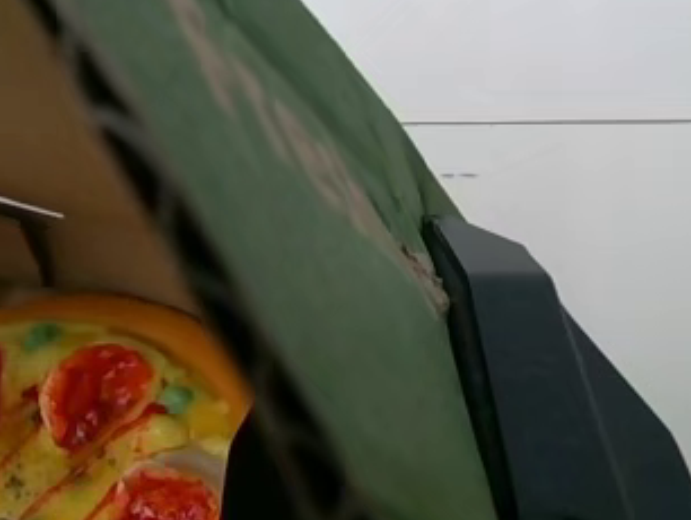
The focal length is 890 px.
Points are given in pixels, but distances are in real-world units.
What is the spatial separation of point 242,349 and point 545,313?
0.032 m

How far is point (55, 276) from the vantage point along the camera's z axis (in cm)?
30.4

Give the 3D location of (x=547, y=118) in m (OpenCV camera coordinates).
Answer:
(0.073, -0.051, 0.315)

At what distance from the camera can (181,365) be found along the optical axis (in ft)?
0.873

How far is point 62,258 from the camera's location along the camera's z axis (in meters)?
0.294

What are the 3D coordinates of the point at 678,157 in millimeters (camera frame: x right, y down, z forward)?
(112, -35, 295)

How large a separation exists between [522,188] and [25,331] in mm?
168

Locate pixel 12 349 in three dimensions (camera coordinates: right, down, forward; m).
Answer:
(-0.103, 0.027, 0.278)

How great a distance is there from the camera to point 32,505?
0.823 feet

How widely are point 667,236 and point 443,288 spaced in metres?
0.223

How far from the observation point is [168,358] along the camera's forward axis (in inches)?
10.55

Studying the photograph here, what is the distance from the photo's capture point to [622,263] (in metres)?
0.277

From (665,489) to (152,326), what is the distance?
0.228m

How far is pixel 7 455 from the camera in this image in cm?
26.0

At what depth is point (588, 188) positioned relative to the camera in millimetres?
294

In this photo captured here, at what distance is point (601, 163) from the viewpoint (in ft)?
0.981
